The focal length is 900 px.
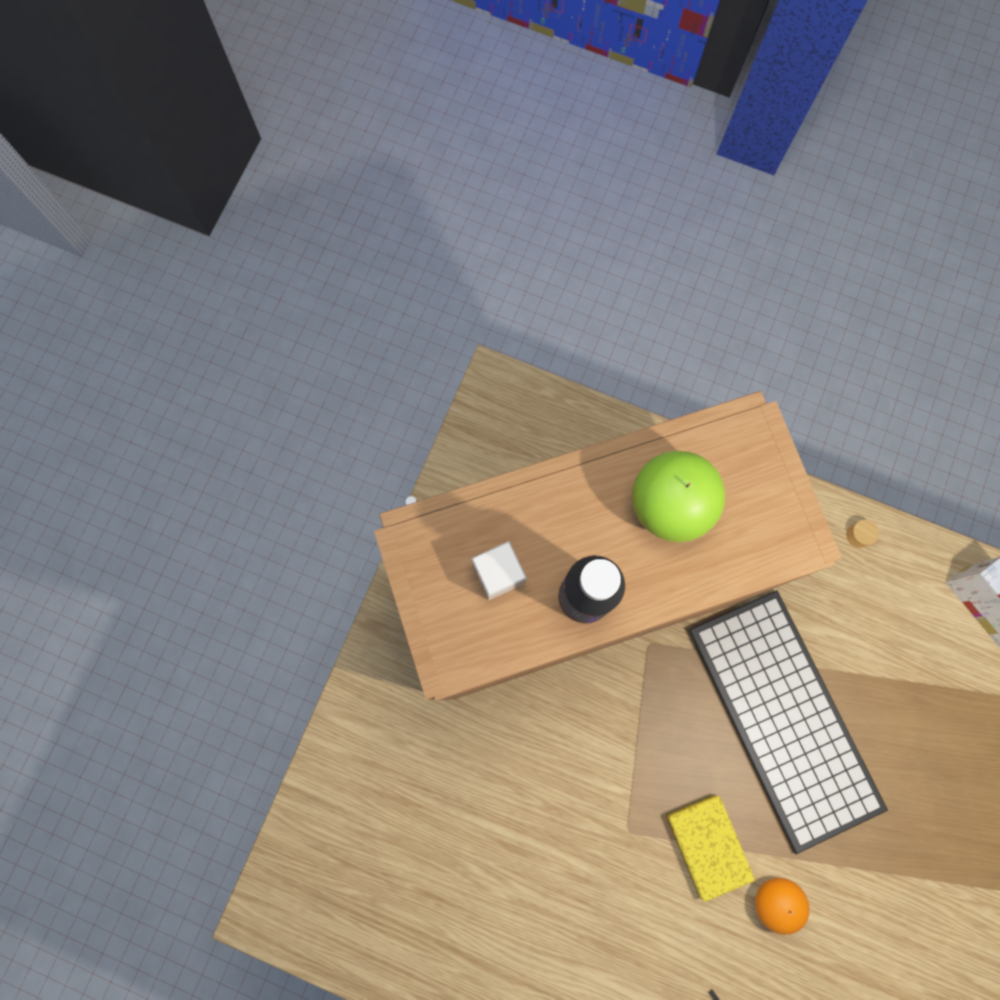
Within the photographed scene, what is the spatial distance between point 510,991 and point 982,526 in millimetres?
1474

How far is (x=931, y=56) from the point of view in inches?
87.63

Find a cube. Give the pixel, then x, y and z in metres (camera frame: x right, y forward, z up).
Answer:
[499,570], at (0.000, 0.783, -0.062)

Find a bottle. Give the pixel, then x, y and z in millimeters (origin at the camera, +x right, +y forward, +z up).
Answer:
[591,589], at (71, 693, -69)

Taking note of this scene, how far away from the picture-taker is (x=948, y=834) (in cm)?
112.4

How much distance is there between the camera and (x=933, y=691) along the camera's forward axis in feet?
3.81

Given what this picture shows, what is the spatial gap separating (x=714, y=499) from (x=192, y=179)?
1.60 metres

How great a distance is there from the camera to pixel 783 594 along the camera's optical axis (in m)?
1.19

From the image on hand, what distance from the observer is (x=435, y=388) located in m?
2.03

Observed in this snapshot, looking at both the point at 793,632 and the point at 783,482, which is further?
the point at 793,632

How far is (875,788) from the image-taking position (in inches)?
44.16

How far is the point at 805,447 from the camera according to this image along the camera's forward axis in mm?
2007

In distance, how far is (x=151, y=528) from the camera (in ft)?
6.43

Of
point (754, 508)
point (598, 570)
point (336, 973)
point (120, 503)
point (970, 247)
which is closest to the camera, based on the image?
point (598, 570)

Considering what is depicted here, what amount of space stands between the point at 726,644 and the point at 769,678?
0.07m

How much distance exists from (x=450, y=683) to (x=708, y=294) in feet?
5.03

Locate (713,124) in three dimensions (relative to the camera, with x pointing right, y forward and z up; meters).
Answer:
(0.520, 2.181, 0.914)

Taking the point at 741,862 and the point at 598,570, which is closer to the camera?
the point at 598,570

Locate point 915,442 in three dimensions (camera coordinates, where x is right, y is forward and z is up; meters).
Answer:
(0.932, 2.011, 0.129)
